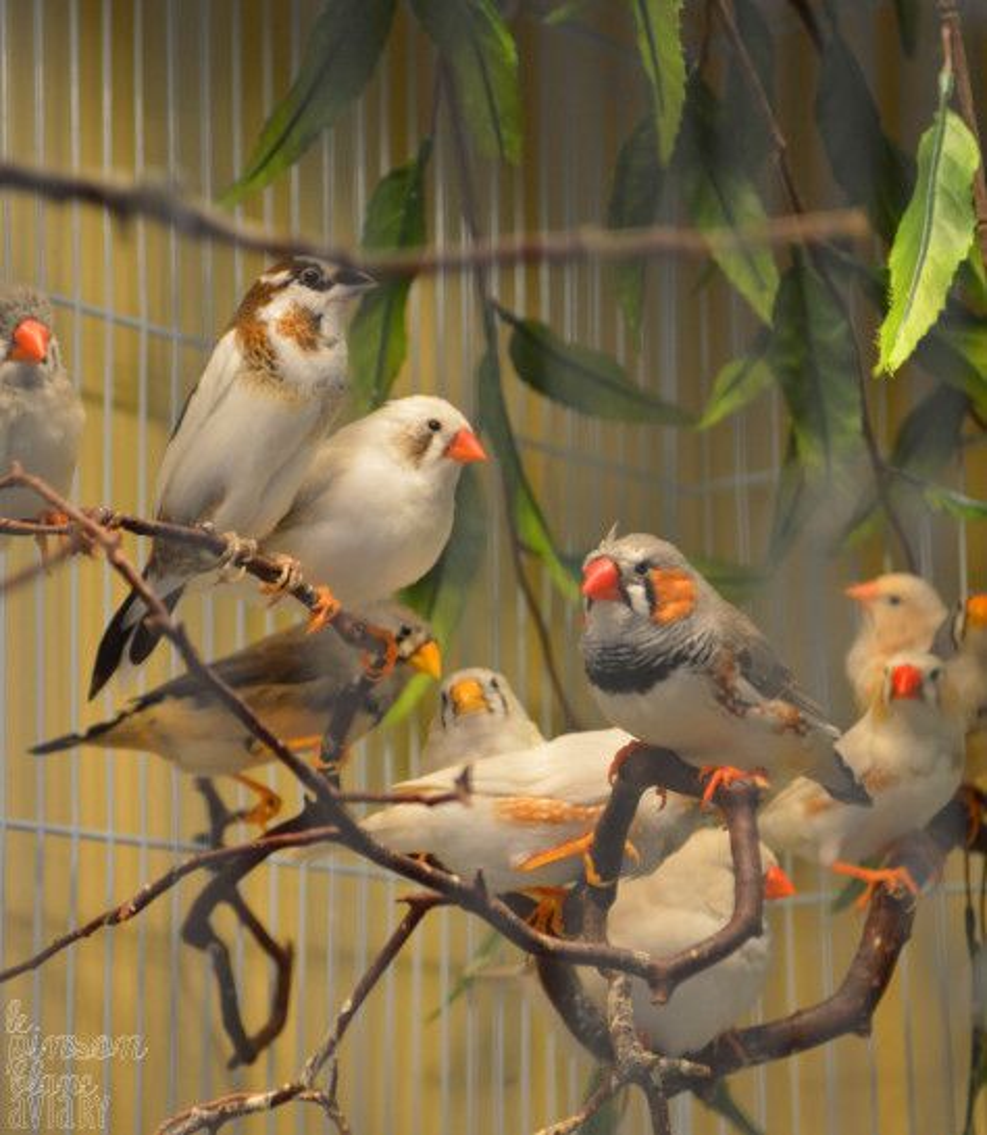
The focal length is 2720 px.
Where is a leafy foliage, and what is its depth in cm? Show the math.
Position in the image: (929, 234)
Edge pixels: (896, 369), (950, 80)
Size in pixels = √((950 - 896)² + (369 - 80)²) = 294 px
True size ≈ 7.0 cm
Distance from the camera = focal length · true size / size in pixels = 2720 · 7.0 / 294 = 64.8 cm
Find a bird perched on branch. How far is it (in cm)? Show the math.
Position in the image: (244, 432)
Edge pixels: (94, 694), (332, 265)
Size in pixels = √((332 - 94)² + (694 - 265)²) = 491 px
True size ≈ 10.7 cm
Distance from the camera = focal length · true size / size in pixels = 2720 · 10.7 / 491 = 59.3 cm
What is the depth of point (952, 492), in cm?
66.9
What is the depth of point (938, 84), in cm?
67.1
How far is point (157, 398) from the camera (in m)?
0.604
